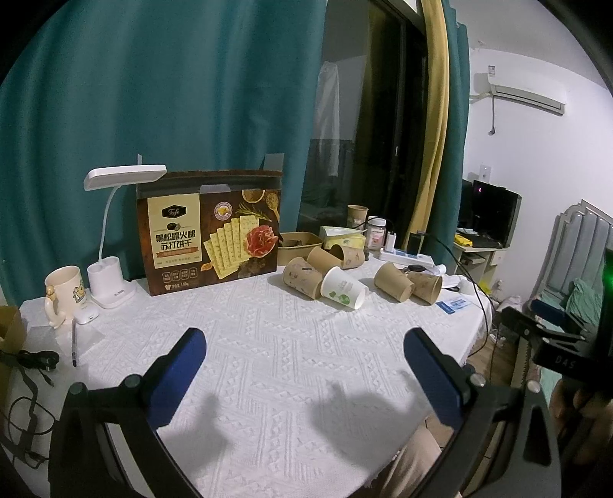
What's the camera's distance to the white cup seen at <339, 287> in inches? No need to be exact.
Roughly 19 inches.
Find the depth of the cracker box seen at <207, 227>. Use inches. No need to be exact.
Roughly 18 inches.
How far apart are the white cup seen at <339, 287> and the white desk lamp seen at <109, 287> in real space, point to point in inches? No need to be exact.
Roughly 20 inches.
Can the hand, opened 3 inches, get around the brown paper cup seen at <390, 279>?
Yes.
